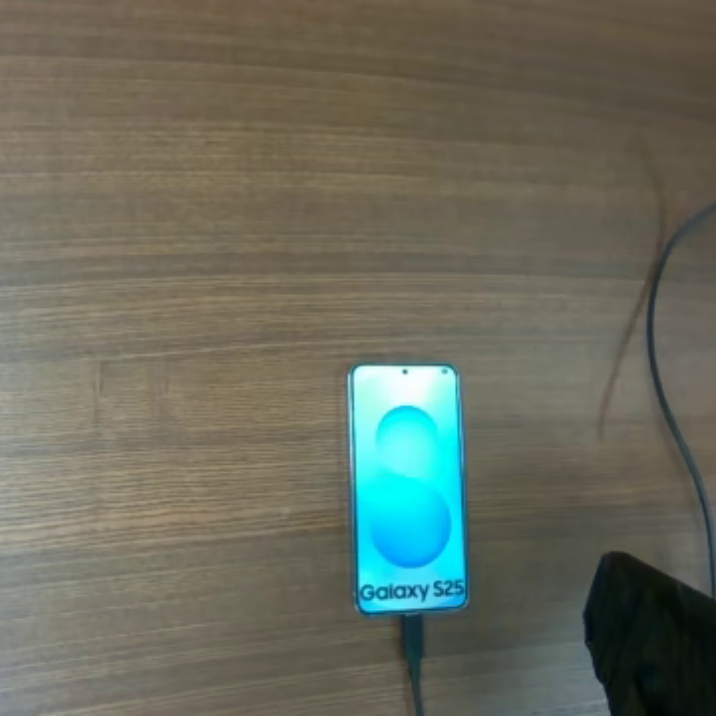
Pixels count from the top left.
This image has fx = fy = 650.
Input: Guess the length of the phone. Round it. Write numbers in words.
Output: fourteen centimetres
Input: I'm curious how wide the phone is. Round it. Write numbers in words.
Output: seven centimetres
